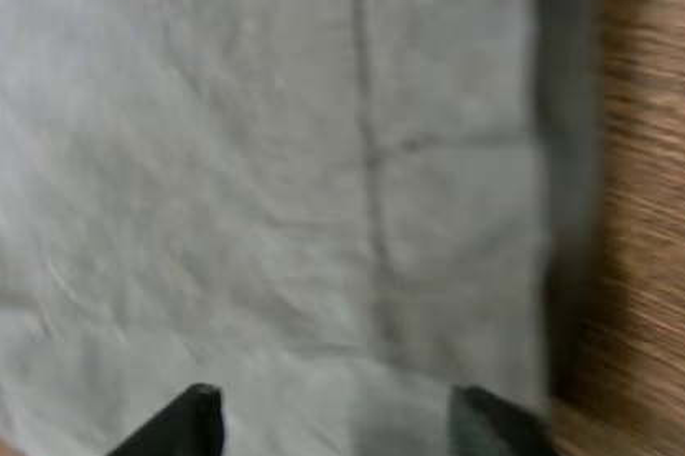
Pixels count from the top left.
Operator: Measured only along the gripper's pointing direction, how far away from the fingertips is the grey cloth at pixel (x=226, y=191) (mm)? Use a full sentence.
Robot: The forward distance from the fingertips along the gripper's axis to the grey cloth at pixel (x=226, y=191) is 59 millimeters.
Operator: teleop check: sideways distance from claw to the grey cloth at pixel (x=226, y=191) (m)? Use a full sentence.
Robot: For the fingers to line up with the grey cloth at pixel (x=226, y=191), the hand should shift 0.029 meters to the left.
